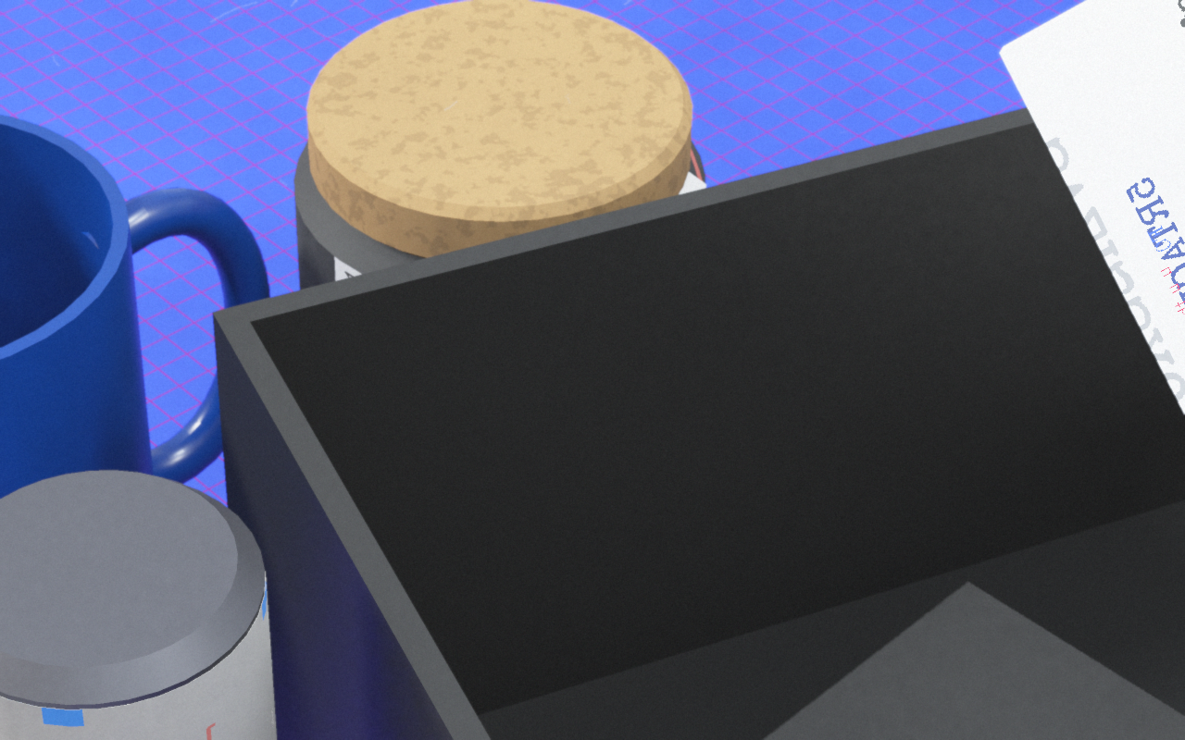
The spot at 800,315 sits 0.615 metres from the camera.
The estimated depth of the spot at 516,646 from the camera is 0.638 metres.
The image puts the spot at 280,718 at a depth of 0.592 metres.
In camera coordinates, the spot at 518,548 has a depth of 0.622 metres.
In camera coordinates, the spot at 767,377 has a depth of 0.622 metres.
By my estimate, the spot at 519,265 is 0.577 metres from the camera.
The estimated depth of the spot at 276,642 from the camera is 0.579 metres.
